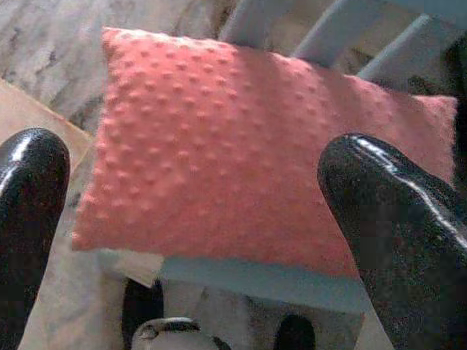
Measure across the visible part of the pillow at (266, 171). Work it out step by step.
Physical size ≈ 21.2 cm
Edges: (255, 261), (282, 56)
Size in pixels = √((282 − 255)² + (261 − 56)²) = 207 px
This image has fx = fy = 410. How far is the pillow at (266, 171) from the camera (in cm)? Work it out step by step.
Distance = focal length × physical size / size in pixels = 410 × 21.2 / 207 = 42.0 cm
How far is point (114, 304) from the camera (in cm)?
65.6
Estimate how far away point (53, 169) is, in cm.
9.2
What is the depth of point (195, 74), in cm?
40.9
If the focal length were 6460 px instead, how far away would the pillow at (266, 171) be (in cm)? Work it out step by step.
Distance = focal length × physical size / size in pixels = 6460 × 21.2 / 207 = 661.6 cm
